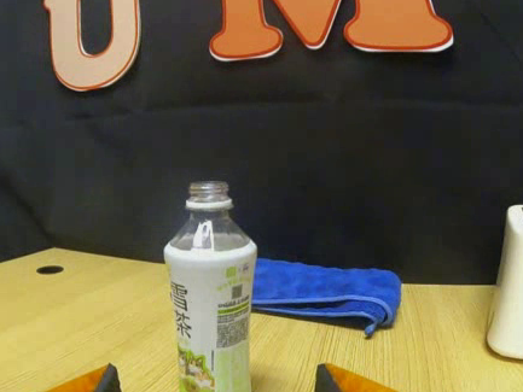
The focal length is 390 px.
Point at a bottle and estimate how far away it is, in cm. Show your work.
Pixel: (210, 311)
Opposite edges: (173, 309), (250, 309)
Size in pixels = 250 - 173 = 77 px
Physical size ~ 4.6 cm
Distance = focal length * physical size / size in pixels = 390 * 4.6 / 77 = 23.3 cm
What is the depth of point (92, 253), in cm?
75.8
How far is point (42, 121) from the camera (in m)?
0.718
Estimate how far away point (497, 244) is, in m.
0.431
